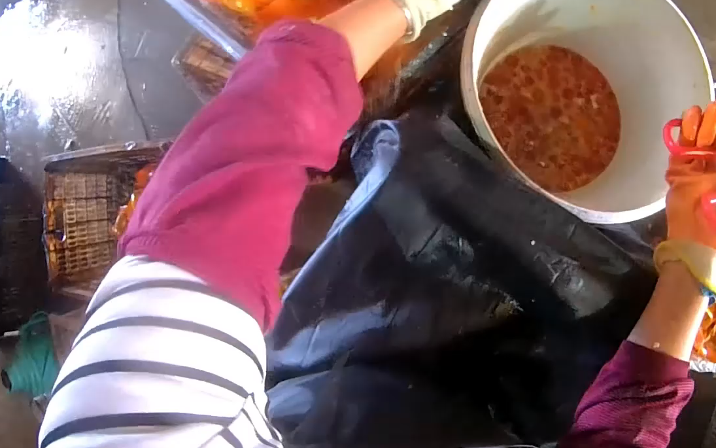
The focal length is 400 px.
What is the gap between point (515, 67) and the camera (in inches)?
25.64

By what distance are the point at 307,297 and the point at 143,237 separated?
0.224 meters

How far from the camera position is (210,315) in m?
0.157

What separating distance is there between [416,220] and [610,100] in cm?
51.4

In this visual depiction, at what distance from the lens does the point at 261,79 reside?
235 mm

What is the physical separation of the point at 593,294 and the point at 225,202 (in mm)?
300

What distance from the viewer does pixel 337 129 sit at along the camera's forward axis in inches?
10.76

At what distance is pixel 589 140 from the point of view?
24.03 inches

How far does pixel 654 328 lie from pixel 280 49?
360 mm

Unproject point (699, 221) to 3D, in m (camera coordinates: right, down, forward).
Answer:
(0.277, -0.001, 0.241)

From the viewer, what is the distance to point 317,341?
1.238 ft

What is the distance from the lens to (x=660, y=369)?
0.801ft

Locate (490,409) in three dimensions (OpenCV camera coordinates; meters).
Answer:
(0.137, 0.198, 0.379)

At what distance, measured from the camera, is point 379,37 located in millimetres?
329

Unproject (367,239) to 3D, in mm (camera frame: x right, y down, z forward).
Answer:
(8, 13, 357)

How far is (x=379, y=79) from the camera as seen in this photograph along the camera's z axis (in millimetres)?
447
